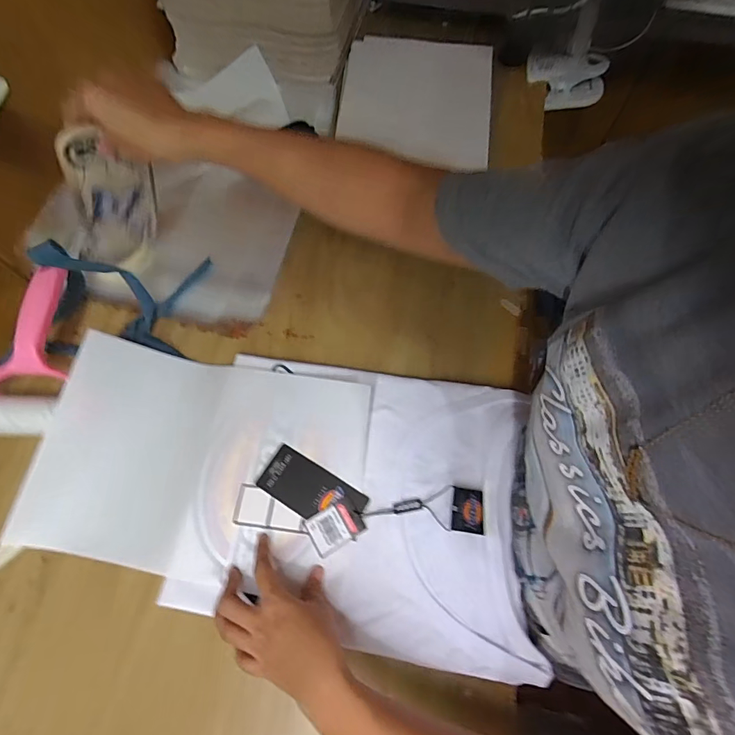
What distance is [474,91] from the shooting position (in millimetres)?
730

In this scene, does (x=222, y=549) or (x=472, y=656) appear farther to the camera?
(x=222, y=549)

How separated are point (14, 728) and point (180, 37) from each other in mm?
871

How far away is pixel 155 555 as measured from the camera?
397 millimetres

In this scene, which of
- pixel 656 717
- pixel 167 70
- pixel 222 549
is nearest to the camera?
pixel 656 717

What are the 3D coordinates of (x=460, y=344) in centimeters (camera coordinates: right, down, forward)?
(11.2, -2.7, 49.8)

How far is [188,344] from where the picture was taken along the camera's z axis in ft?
1.636

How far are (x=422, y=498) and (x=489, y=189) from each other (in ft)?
0.933

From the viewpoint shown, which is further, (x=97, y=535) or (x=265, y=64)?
(x=265, y=64)

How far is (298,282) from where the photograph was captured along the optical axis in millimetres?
520

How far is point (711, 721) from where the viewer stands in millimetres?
176

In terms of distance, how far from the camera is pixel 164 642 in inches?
14.79

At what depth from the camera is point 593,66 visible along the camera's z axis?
683 millimetres

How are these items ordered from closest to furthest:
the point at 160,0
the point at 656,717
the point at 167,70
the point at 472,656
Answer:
the point at 656,717
the point at 472,656
the point at 160,0
the point at 167,70

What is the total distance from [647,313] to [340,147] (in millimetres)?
265

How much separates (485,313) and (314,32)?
485 mm

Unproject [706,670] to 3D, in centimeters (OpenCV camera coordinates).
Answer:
(14.5, 13.0, 17.6)

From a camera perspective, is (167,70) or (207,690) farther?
(167,70)

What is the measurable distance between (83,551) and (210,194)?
0.473 metres

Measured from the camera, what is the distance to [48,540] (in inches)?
15.60

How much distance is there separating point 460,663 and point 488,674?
0.079 feet

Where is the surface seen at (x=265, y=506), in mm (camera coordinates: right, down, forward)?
(-101, 137, 408)

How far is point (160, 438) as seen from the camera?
0.427 metres
